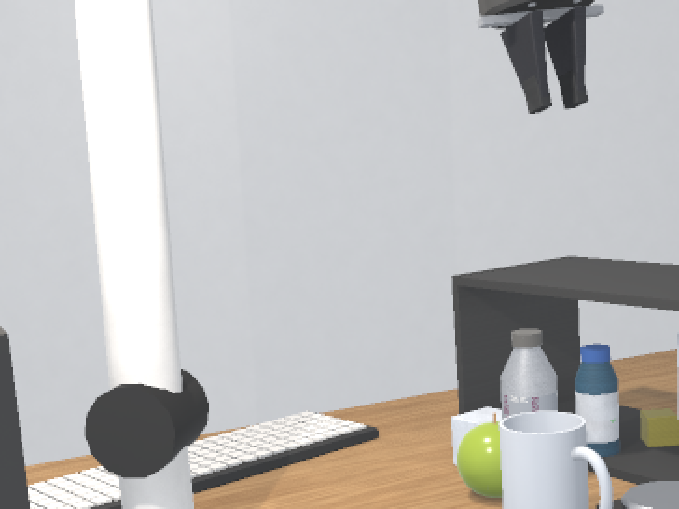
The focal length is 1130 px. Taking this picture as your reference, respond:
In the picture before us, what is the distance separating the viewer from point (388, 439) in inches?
50.79

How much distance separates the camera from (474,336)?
127.4 centimetres

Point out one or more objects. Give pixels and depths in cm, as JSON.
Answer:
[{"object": "keyboard", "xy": [209, 468], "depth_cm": 116.8}, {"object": "mug", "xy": [549, 485], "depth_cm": 89.2}, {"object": "bottle", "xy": [597, 399], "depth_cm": 112.0}]

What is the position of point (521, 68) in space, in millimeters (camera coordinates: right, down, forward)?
(124, -127, 776)

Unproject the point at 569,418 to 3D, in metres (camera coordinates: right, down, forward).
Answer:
(0.195, 0.138, 0.941)

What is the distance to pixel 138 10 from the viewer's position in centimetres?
81.5

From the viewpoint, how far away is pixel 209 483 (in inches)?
45.35

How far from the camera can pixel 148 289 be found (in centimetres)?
83.1

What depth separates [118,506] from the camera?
3.569 feet

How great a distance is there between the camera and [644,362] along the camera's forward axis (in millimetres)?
1585

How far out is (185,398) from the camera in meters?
0.857
